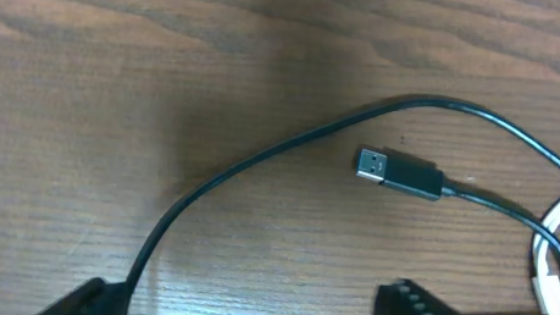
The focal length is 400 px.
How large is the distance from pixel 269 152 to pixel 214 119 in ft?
0.097

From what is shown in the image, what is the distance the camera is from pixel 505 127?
20.0 centimetres

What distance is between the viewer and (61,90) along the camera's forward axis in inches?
6.79

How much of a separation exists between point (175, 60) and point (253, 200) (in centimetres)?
7.4

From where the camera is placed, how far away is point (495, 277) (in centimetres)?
19.3

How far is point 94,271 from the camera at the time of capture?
166 mm

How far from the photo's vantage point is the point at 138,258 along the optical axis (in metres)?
0.169

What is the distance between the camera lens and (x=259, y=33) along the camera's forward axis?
0.189m

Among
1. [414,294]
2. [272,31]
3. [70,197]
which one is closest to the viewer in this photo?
[414,294]

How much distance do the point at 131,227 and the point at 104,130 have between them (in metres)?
0.046

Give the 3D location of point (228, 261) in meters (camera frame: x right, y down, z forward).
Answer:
(-0.023, 0.047, 0.175)

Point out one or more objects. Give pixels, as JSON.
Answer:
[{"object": "black cable", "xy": [261, 154]}]

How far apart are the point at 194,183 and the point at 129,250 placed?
0.041 m

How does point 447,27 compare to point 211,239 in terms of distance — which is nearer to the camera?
point 211,239

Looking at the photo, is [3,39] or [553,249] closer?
[3,39]

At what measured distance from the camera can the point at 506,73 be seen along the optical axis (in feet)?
0.674

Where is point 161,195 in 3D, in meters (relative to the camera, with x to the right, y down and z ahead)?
(-0.053, 0.017, 0.174)

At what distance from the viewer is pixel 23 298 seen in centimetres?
16.1
